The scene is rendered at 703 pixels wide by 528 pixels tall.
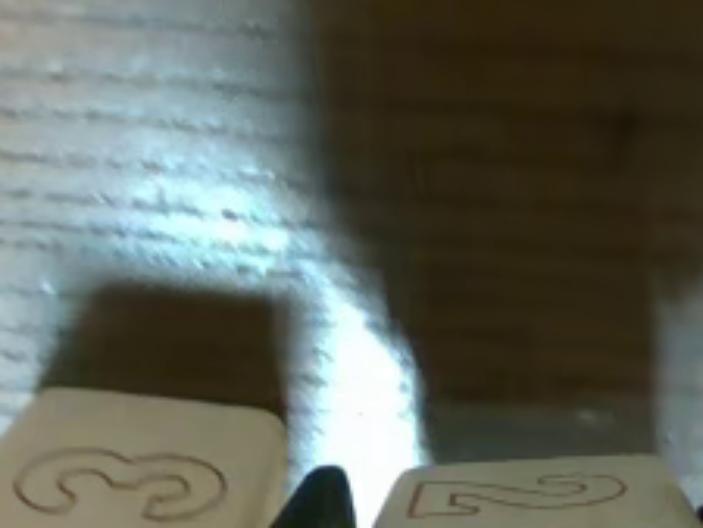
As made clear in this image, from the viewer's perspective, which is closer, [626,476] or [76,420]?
[626,476]

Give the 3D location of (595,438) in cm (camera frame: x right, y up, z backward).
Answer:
(2.9, -2.0, -11.8)

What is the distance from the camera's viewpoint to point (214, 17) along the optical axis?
0.339 feet

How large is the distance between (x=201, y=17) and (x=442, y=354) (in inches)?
1.77

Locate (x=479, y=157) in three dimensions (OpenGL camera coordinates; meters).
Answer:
(0.014, 0.011, -0.106)

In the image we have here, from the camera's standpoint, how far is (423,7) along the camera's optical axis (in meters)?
0.10

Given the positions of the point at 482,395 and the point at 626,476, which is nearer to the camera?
the point at 626,476

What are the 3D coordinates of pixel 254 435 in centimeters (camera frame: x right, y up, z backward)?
(-1.0, -1.9, -11.7)

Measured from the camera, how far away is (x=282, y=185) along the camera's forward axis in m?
0.11

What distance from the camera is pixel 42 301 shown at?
11.9cm

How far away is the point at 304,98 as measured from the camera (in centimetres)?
10.6

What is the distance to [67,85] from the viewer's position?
0.355 feet

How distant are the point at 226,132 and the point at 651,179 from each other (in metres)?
0.04

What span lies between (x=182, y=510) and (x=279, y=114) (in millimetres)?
40

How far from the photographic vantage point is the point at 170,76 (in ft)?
0.35

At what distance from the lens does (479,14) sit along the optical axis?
0.328 feet

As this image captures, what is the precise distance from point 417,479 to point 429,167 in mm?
32

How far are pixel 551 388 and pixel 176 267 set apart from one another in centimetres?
4.4

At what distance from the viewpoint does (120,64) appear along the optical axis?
0.11 metres

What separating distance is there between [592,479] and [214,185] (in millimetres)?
49
